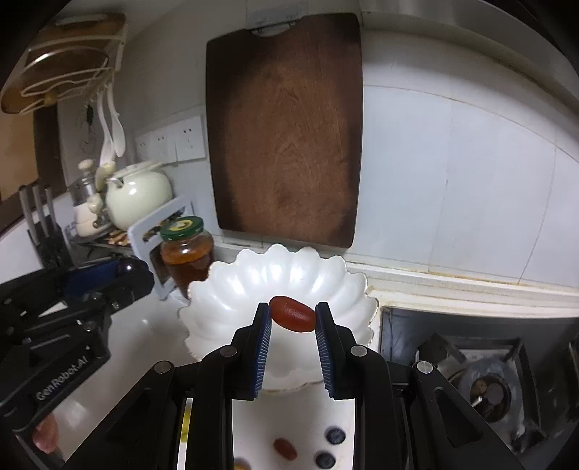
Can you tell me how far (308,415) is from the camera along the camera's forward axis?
214 mm

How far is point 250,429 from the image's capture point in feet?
0.644

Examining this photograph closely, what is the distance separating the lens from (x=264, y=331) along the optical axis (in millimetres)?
93

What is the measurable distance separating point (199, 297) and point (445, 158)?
1.454 feet

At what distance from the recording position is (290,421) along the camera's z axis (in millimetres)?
207

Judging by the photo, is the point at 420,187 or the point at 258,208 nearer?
the point at 420,187

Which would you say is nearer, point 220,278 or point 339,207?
point 339,207

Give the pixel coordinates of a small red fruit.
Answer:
(286, 447)

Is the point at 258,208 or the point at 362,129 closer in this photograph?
the point at 362,129

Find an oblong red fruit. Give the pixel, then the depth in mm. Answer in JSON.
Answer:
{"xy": [292, 313], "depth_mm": 116}

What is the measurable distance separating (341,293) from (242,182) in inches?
9.98

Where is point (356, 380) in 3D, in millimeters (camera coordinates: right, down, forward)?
(22, 45, 64)

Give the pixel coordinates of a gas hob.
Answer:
(484, 379)

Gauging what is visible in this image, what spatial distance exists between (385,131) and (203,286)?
375 mm

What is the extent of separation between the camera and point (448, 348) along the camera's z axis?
211mm

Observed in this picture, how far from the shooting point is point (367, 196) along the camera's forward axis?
1.120 feet

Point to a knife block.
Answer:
(42,235)

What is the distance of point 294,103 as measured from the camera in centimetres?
27.6

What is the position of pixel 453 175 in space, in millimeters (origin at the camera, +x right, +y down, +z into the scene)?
(251, -115, 270)

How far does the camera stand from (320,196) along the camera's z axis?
1.098ft

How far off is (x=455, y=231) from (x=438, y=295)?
0.436 ft
